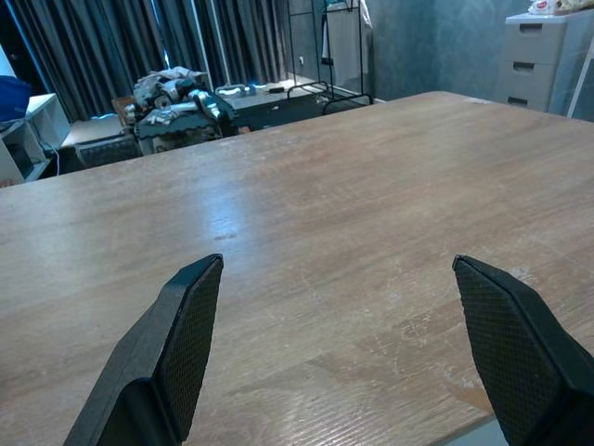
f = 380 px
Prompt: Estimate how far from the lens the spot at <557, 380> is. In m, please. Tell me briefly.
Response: It's about 0.064 m away.

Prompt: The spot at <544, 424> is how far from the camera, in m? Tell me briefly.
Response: 0.068 m, roughly.

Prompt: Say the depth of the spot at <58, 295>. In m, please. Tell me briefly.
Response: Close to 0.341 m.

